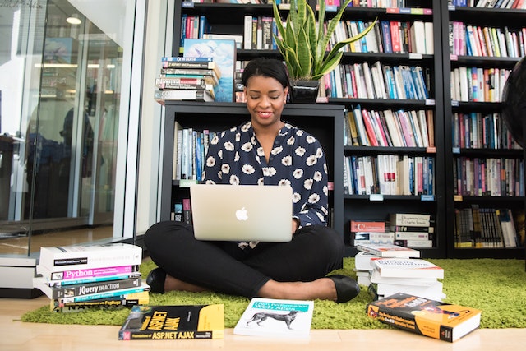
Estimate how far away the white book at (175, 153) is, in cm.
204.1
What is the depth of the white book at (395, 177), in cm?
280.3
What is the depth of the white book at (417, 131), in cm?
283.8
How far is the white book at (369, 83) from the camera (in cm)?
285.2
